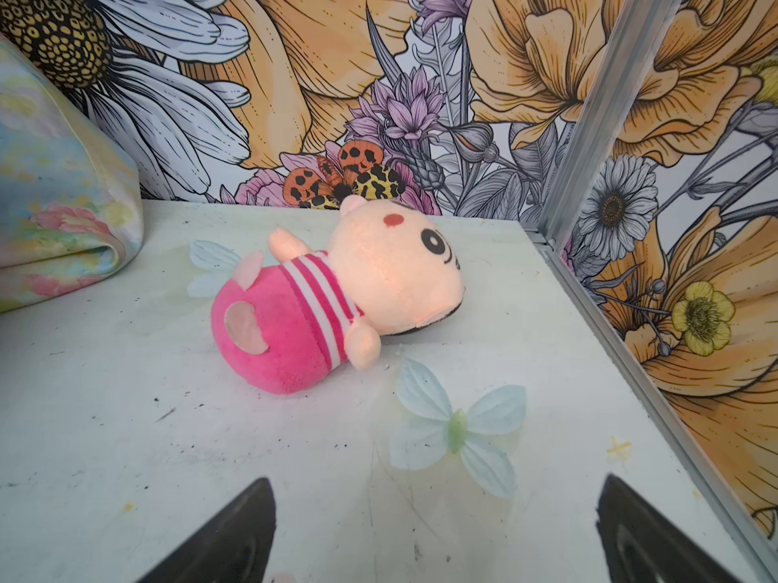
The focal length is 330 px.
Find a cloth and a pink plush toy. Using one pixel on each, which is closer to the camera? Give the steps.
Cloth: pixel (61, 215), depth ≈ 26.3 cm
Pink plush toy: pixel (304, 314), depth ≈ 20.2 cm
Compare the depths: 20.2 < 26.3
Answer: pink plush toy
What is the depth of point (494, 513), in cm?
19.9
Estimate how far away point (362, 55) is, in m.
0.342
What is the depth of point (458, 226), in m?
0.434
